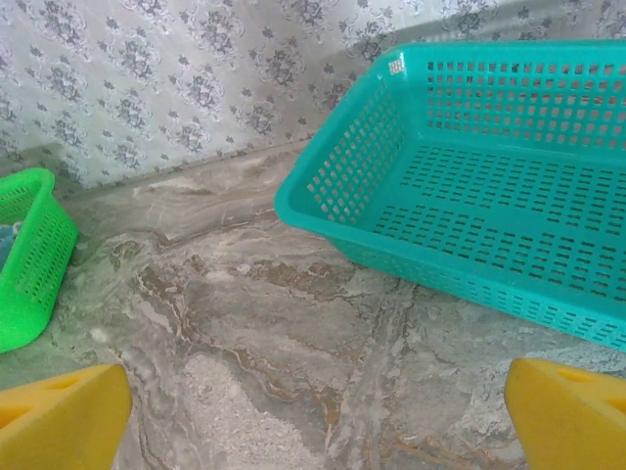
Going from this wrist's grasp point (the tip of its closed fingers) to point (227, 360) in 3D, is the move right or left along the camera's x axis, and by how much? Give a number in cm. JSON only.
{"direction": "left", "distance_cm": 8.6}

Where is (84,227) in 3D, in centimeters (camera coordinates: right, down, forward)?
(-35.3, -1.2, 58.3)

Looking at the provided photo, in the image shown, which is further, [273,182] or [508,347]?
[273,182]

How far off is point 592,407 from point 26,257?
53.7cm

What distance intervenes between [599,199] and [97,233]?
0.62 m

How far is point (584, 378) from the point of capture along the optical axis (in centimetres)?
7.8

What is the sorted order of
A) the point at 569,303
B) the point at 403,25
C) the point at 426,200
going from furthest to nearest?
the point at 403,25
the point at 426,200
the point at 569,303

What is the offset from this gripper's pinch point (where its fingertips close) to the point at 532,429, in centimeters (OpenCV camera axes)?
(4.8, 0.8, -0.8)

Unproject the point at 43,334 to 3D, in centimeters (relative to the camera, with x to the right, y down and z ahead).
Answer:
(-33.6, 12.3, 46.9)

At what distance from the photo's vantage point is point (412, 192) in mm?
421

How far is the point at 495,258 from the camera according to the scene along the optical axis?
0.35 metres

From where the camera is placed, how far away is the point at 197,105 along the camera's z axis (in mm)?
534

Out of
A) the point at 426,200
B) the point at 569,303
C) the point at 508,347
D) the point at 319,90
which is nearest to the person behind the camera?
the point at 569,303

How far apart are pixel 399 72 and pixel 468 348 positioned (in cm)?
29.7

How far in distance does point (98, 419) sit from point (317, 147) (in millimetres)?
302

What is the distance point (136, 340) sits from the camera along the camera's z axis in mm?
419

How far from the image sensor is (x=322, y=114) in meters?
0.54

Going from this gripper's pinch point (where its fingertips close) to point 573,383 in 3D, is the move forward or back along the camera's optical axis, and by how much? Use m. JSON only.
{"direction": "back", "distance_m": 0.017}

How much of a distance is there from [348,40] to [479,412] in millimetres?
418

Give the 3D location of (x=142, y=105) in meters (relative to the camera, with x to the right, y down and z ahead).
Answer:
(-0.243, -0.184, 0.535)

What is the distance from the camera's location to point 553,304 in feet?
0.71

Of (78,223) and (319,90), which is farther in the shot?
(78,223)

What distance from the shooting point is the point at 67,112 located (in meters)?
0.55

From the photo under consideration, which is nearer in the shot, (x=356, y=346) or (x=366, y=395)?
(x=366, y=395)

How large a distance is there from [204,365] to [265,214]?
191 millimetres

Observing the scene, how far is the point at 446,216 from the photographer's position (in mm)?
389

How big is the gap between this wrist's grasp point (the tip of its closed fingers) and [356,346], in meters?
0.26
